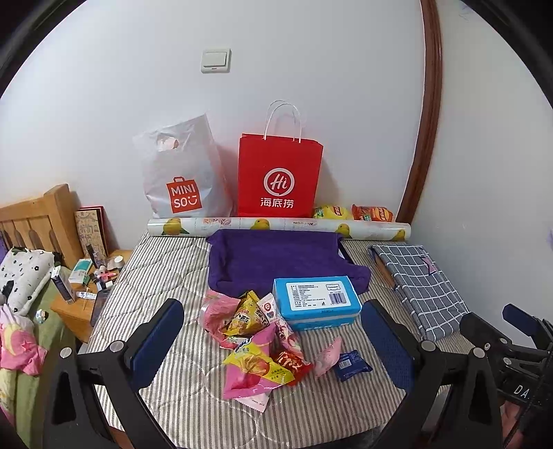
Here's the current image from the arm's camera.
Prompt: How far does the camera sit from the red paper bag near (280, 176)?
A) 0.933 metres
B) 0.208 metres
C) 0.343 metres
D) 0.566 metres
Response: D

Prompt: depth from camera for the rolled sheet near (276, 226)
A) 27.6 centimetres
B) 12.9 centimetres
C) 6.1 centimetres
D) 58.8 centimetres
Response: D

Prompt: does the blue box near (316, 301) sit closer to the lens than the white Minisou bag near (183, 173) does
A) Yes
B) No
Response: A

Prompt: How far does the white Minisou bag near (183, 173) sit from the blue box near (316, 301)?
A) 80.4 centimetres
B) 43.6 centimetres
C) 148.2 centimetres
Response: B

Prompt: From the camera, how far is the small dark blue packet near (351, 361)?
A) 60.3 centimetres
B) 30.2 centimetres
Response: B

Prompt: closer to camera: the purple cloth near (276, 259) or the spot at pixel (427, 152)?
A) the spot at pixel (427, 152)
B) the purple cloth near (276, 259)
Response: B

